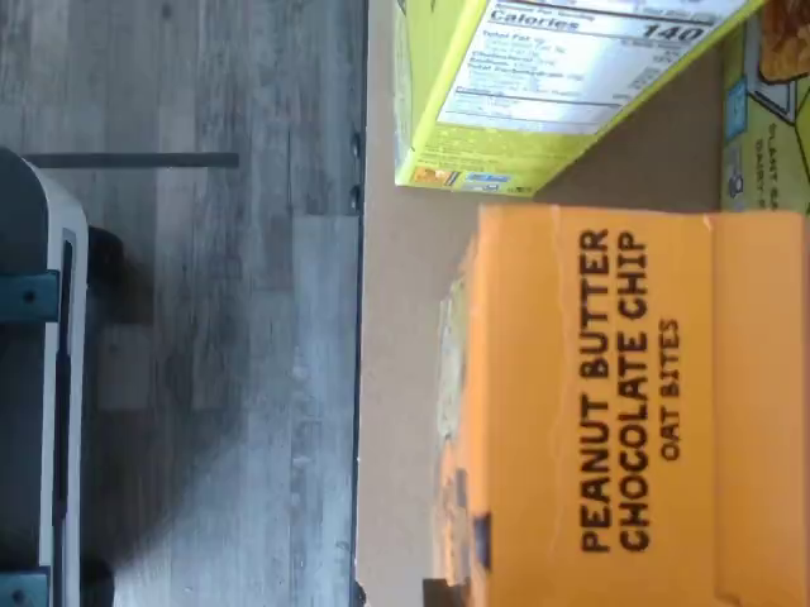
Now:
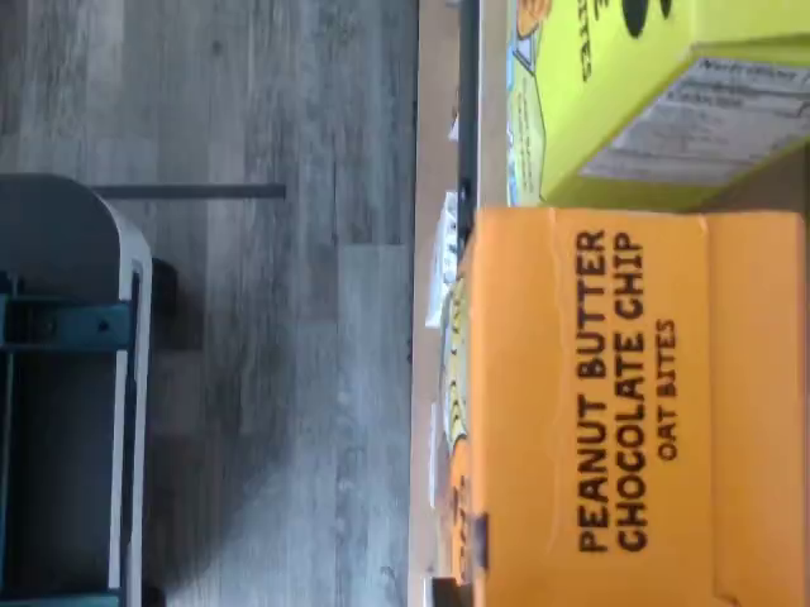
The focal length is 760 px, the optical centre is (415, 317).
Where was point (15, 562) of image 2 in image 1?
out of view
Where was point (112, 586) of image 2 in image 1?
[42, 563]
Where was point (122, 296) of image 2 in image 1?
[50, 266]
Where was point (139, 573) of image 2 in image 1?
[77, 550]
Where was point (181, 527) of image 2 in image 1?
[132, 503]
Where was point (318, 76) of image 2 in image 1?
[271, 40]
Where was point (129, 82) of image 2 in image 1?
[75, 46]
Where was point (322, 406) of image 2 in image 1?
[276, 380]
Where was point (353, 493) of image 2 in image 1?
[309, 468]
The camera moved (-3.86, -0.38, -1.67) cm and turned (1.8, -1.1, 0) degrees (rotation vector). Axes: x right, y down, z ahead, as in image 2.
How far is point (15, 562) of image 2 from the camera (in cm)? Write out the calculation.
Match in image 1: out of view, so can't triangulate
Estimated depth ≈ 63.5 cm
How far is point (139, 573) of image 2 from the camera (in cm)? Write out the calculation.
Match in image 1: (77, 550)
Lens distortion: small
Without the rotation = (77, 550) rotated by (-1.8, 1.1, 0) degrees = (91, 574)
Disparity in x = 91 − 139 = -48 px
Pixels from centre = 91 − 415 = -324 px
Depth = (focal length × move right − pixels from centre × move ahead) ÷ disparity = (760 × (-3.86) − (-324) × (-1.67)) ÷ (-48) = (-2933.6 − 541.08) ÷ (-48) = -3474.68 ÷ (-48) = 72.4 cm
